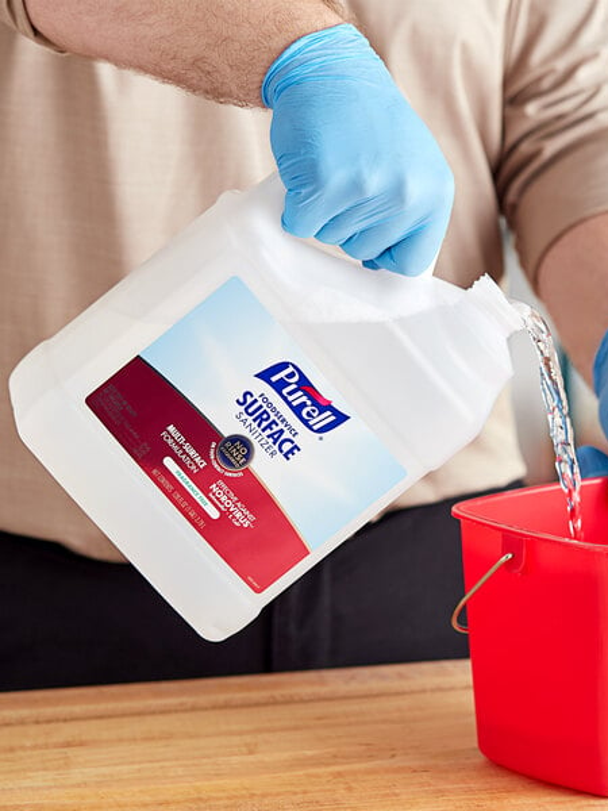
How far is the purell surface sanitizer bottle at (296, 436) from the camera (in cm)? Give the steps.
Endpoints: (135, 569), (490, 278)
True span ≈ 25.2 cm
Apparent span = sqrt((490 - 135)^2 + (569 - 278)^2) = 459 px
Focal length ≈ 2280 px
Distance from the camera = focal length * true span / apparent span = 2280 * 25.2 / 459 = 125.2 cm
